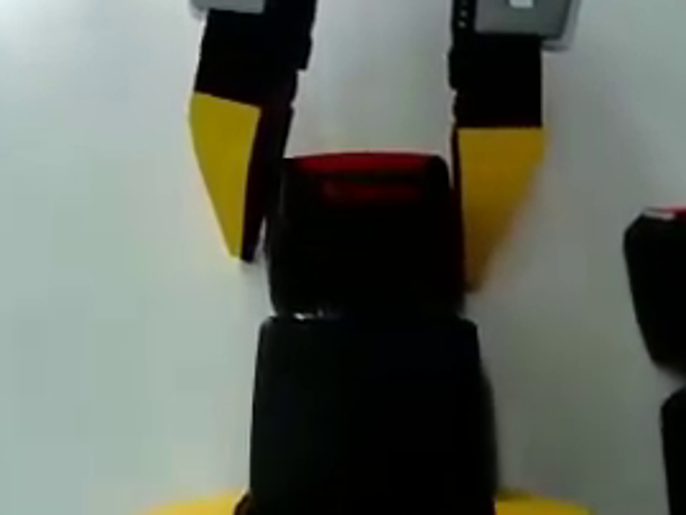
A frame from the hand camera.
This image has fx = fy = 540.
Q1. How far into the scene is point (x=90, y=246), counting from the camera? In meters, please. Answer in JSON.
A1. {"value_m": 0.163}

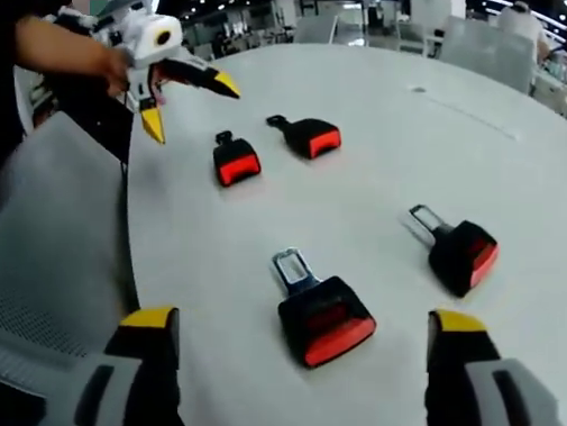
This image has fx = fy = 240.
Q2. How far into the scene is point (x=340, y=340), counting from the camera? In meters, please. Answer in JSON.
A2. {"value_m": 0.116}

